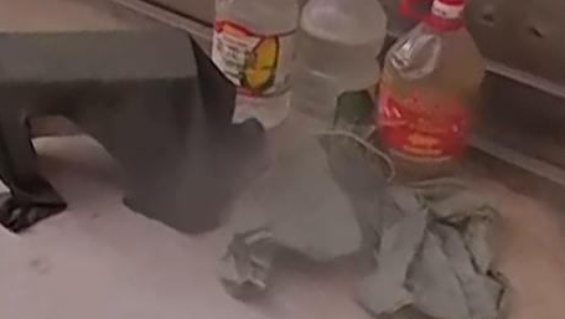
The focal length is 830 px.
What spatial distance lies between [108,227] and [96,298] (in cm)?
16.7

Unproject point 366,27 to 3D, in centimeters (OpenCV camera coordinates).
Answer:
(14.6, -23.1, 148.0)

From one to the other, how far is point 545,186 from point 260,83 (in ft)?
1.734

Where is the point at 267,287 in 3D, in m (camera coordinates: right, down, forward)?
(-0.022, 0.178, 1.158)

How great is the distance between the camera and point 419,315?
1.156 metres

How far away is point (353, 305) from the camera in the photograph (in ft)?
3.759

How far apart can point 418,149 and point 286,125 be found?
1.030ft

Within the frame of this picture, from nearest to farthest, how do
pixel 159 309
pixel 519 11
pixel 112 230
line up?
pixel 159 309, pixel 112 230, pixel 519 11

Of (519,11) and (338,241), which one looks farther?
(519,11)

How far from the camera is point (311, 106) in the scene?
1.580 metres

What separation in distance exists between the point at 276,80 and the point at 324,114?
0.396 feet

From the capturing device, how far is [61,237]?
50.03 inches

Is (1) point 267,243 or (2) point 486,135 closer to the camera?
(1) point 267,243

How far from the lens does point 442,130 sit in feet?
4.527

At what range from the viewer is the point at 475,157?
1.440 metres

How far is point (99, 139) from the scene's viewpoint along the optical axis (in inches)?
51.47

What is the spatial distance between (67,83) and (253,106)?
417 millimetres

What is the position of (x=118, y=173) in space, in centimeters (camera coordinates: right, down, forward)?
(-28.0, 2.3, 139.7)

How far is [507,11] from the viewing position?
1470 millimetres

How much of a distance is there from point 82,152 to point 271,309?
1.521ft

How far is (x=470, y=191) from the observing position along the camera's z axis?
4.536 feet

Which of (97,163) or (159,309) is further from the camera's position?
(97,163)

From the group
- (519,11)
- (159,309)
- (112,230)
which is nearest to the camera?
(159,309)
